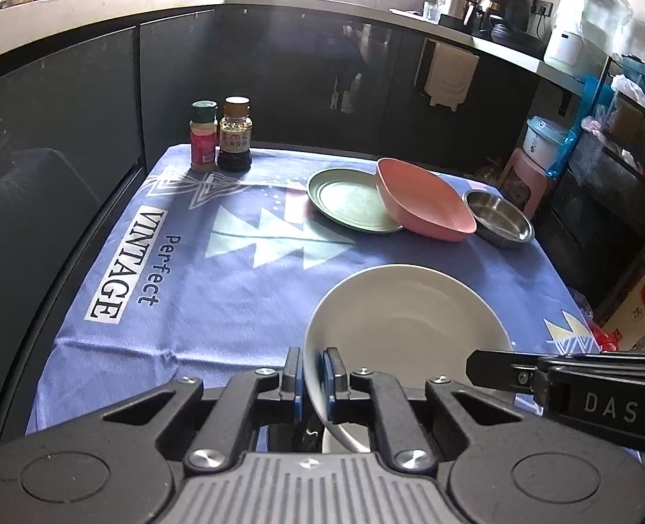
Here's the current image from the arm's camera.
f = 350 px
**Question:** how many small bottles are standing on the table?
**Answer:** there are two bottles.

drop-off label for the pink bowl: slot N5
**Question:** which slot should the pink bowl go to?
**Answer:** slot N5

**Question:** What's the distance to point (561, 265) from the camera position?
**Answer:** 93.6 centimeters.

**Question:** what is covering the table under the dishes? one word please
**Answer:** tablecloth

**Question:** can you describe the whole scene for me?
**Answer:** a black gripper reaches over a table with a blue patterned cloth, holding the edge of a large white bowl. further back there's a green plate, a pink bowl, a metal bowl and two small bottles. behind the table are dark glossy cabinets with a light countertop, and there's a cluttered rack on the right.

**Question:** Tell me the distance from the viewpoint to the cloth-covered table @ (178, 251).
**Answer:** Maybe 35.1 centimeters.

